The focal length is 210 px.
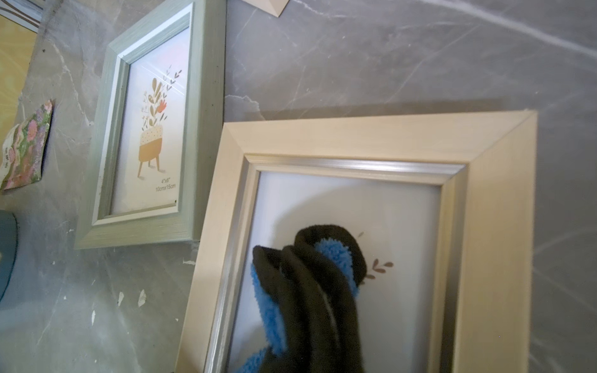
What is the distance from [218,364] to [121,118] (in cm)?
21.5

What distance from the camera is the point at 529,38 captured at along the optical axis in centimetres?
9.1

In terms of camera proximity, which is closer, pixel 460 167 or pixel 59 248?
pixel 460 167

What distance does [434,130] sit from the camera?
83 mm

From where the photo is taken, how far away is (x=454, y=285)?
0.08 metres

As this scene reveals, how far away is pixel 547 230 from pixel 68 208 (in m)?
0.39

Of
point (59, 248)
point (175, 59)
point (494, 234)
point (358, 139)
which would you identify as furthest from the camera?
point (59, 248)

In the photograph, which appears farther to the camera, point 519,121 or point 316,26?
point 316,26

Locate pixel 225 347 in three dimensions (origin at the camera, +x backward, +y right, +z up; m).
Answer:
(-0.115, -0.039, -0.080)

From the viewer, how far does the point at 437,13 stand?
0.357ft

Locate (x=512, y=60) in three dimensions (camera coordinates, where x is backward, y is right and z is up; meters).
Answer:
(-0.092, 0.094, 0.051)

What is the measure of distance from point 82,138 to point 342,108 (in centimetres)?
30.7

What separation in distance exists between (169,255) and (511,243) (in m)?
0.20

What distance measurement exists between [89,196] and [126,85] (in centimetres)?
10.2

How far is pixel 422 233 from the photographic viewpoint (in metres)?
0.09

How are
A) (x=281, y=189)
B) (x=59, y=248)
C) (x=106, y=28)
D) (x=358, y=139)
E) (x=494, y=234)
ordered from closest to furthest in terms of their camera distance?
1. (x=494, y=234)
2. (x=358, y=139)
3. (x=281, y=189)
4. (x=59, y=248)
5. (x=106, y=28)

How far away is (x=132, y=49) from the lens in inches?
8.11

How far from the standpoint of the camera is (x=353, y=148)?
0.10 metres

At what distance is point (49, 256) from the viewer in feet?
0.80

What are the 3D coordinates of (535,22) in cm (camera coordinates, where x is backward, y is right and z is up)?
(-9.1, 10.3, 6.6)

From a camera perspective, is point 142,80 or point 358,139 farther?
point 142,80

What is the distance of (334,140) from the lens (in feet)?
0.33

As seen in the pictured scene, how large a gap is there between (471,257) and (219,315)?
11.7cm
